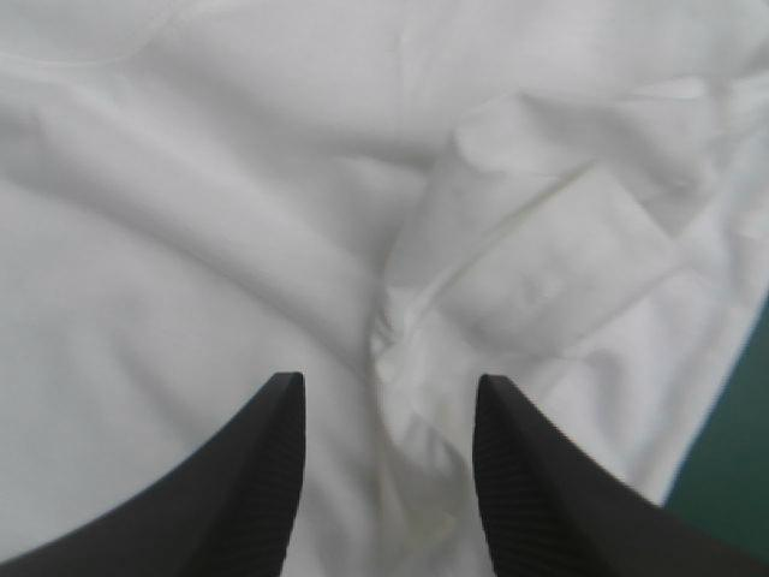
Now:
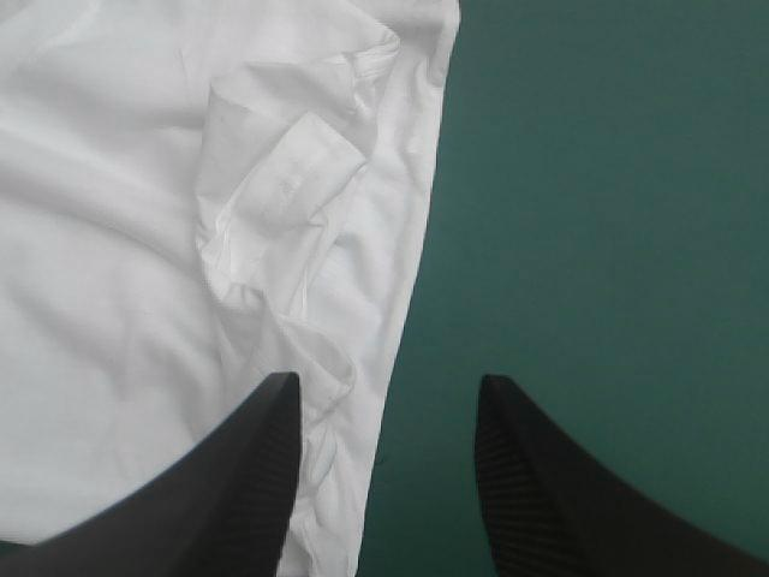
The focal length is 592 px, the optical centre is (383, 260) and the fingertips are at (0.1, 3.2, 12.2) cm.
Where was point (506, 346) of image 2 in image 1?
out of view
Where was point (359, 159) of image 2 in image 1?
[670, 263]
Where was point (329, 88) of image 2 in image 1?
[662, 144]
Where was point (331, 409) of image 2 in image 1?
out of view
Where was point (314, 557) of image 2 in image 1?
out of view
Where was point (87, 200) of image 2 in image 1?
[225, 247]
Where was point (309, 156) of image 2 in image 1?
[584, 249]
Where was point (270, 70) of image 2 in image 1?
[564, 105]
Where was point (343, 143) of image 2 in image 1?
[649, 233]
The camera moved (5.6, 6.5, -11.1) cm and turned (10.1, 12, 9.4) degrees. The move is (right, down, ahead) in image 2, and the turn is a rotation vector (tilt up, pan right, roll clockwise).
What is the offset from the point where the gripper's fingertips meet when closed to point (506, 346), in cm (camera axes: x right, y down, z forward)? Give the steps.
Match in image 1: out of view, so can't triangulate
Depth by eye ≈ 29.9 cm
Right of the camera = (x − centre x) × depth ÷ focal length = (506 − 383) × 29.9 ÷ 592 = 6.2 cm
Down from the camera = (y − centre y) × depth ÷ focal length = (346 − 260) × 29.9 ÷ 592 = 4.3 cm
From the fingertips = (right, down, depth) − fingertips = (6.2, 4.3, 29.9) − (0.1, 3.2, 12.2) = (6.1, 1.1, 17.7) cm
Would closing now pinch that exact spot? no
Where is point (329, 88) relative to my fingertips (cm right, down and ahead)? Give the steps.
Match in image 1: (662, 144)
Lens distortion: small
Without the rotation = (662, 144) rotated by (-10.1, -12, -9.4) degrees = (506, 224)
Shift in x = 506 − 329 = 177 px
Pixels from centre = 506 − 383 = 123 px
Depth = (focal length × move right − pixels from centre × move ahead) ÷ shift = (592 × 5.6 − 123 × (-11.1)) ÷ 177 = (3315.2 − (-1365.3)) ÷ 177 = 4680.5 ÷ 177 = 26.4 cm
Right of the camera = (x − centre x) × depth ÷ focal length = (329 − 383) × 26.4 ÷ 592 = -2.4 cm
Down from the camera = (y − centre y) × depth ÷ focal length = (88 − 260) × 26.4 ÷ 592 = -7.7 cm
From the fingertips = (right, down, depth) − fingertips = (-2.4, -7.7, 26.4) − (0.1, 3.2, 12.2) = (-2.5, -10.9, 14.2) cm
Would closing now pinch that exact spot? no
